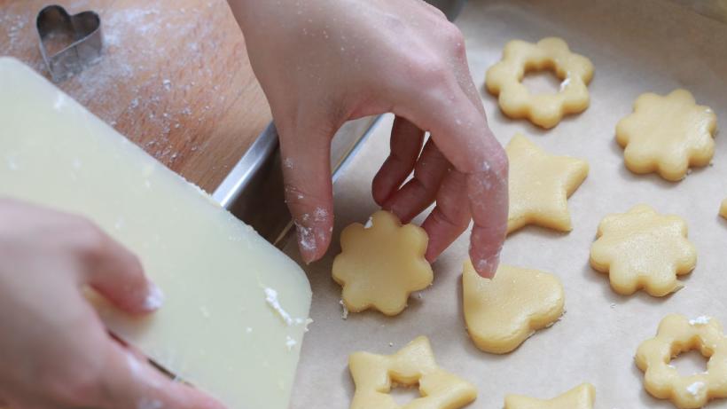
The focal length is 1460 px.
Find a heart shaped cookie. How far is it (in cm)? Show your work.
Pixel: (509, 305)
Opposite edges: (464, 317), (564, 292)
Span in the image = √((564 − 464)² + (317 − 292)²) = 103 px
Physical span ≈ 4.8 cm
Depth = focal length × physical span / span in the image = 1460 × 4.8 / 103 = 68.0 cm
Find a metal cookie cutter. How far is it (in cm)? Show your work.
Pixel: (68, 40)
Opposite edges: (60, 6), (75, 72)
Span in the image = √((75 − 60)² + (72 − 6)²) = 68 px
Physical span ≈ 3.6 cm
Depth = focal length × physical span / span in the image = 1460 × 3.6 / 68 = 77.3 cm
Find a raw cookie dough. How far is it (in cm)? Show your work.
Pixel: (409, 375)
Opposite edges: (355, 395), (475, 391)
Span in the image = √((475 − 355)² + (395 − 391)²) = 120 px
Physical span ≈ 5.4 cm
Depth = focal length × physical span / span in the image = 1460 × 5.4 / 120 = 65.7 cm
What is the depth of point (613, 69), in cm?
78.3
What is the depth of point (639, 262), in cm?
68.6
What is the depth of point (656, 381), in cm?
64.7
